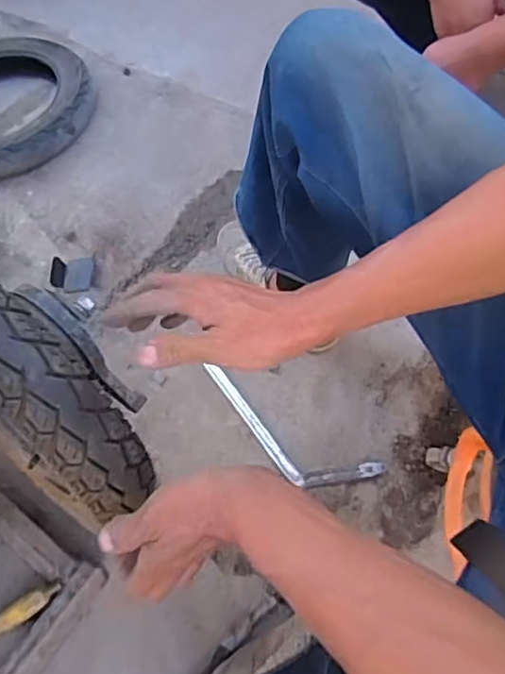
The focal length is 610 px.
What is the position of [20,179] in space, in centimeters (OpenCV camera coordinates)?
(-43.5, -30.8, 115.2)

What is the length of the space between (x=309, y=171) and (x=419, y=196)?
106 millimetres

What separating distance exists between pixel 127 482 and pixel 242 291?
20.7 cm

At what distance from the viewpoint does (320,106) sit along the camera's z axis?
1.650 ft

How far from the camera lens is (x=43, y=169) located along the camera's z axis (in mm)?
1157

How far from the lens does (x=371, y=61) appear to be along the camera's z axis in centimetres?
48.0

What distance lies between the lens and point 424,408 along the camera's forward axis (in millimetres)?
897

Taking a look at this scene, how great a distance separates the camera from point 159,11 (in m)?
1.431

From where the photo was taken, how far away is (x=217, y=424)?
3.031 feet

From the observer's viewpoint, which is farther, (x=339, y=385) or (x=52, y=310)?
(x=339, y=385)

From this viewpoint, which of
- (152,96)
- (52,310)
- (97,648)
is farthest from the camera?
(152,96)

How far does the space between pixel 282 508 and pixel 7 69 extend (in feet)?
4.072

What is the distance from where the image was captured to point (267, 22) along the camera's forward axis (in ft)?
4.795

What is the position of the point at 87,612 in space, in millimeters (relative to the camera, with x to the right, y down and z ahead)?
(-182, 296, 806)

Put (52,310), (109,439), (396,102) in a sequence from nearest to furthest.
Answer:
1. (396,102)
2. (109,439)
3. (52,310)

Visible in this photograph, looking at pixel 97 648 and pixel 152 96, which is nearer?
pixel 97 648

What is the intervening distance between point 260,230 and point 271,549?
0.434m

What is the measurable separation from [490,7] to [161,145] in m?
0.682

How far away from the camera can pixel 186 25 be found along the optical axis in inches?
56.05

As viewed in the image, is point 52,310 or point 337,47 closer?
point 337,47

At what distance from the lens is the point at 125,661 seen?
0.789 metres

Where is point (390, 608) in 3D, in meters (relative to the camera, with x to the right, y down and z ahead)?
(0.084, 0.152, 0.398)

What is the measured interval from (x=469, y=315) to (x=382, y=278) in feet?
0.337
